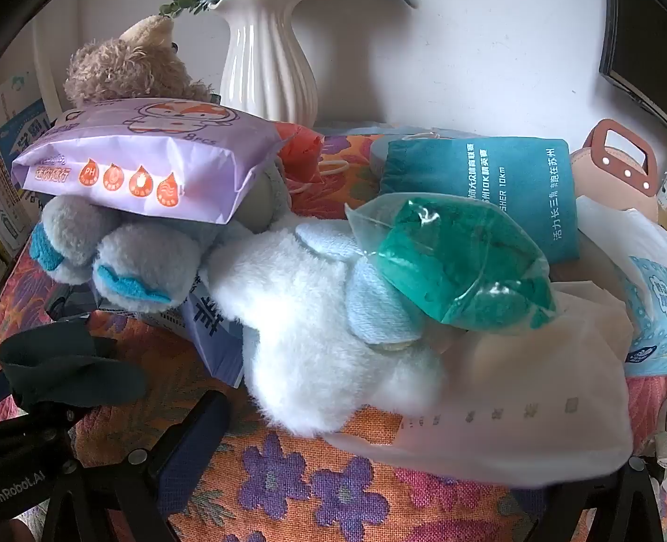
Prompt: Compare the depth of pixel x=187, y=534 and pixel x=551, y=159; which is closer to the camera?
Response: pixel x=187, y=534

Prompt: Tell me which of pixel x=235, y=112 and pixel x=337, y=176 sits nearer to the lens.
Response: pixel x=235, y=112

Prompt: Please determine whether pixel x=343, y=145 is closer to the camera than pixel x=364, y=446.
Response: No

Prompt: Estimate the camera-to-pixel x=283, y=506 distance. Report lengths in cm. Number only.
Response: 7.6

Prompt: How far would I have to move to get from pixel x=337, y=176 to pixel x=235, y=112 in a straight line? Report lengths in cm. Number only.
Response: 15.9

